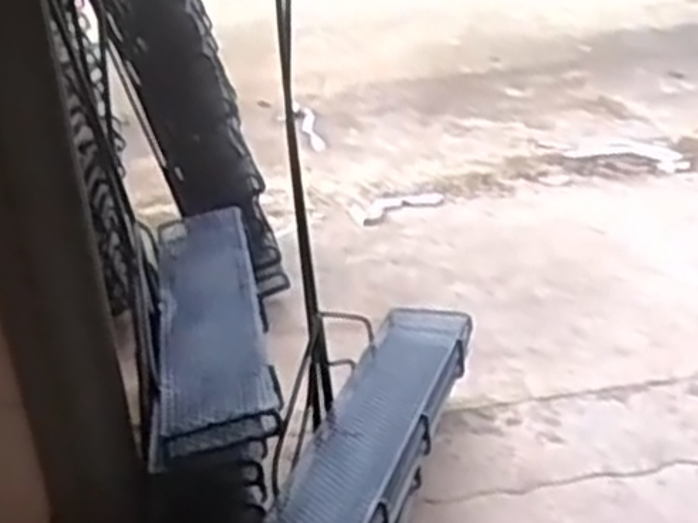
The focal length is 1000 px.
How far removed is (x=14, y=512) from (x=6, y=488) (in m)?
0.044

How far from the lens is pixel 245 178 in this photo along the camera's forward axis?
2.018 meters

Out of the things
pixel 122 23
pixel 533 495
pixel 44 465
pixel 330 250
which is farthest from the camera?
pixel 330 250

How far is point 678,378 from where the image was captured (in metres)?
1.787

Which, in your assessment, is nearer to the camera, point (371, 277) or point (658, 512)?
point (658, 512)

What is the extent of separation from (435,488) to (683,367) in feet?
1.751

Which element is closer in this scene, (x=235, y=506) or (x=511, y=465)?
(x=235, y=506)

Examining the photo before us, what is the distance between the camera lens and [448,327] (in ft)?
5.556

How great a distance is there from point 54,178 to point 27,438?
0.373m

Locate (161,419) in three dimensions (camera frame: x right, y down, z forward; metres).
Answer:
(-0.237, 0.200, 1.267)

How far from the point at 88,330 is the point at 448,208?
1647mm

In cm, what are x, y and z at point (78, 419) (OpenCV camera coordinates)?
(-35.9, 21.1, 133.9)

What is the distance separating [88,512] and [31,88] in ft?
1.931

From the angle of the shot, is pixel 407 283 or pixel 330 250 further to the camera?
pixel 330 250

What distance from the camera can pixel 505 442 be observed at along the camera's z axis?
1.666 m

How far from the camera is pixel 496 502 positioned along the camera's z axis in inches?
60.72

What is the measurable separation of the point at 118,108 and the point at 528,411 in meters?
1.473

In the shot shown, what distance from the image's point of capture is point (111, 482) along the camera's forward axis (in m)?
1.371

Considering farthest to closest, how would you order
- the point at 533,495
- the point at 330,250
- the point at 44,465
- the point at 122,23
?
the point at 330,250, the point at 122,23, the point at 533,495, the point at 44,465

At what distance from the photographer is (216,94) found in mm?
2005

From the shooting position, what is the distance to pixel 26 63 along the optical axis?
1135 millimetres

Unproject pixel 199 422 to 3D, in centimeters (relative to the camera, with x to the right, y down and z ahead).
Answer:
(-18.5, 20.0, 124.2)

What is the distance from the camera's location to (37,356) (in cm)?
129.8
